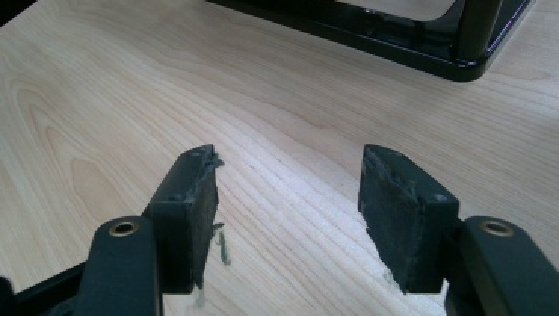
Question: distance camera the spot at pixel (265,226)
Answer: Approximately 18.4 cm

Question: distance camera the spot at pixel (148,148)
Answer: Approximately 23.5 cm

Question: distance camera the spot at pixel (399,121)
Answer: Approximately 19.8 cm

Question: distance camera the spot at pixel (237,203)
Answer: Approximately 19.5 cm

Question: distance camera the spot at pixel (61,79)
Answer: Approximately 31.2 cm

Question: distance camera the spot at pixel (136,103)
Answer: Approximately 26.5 cm

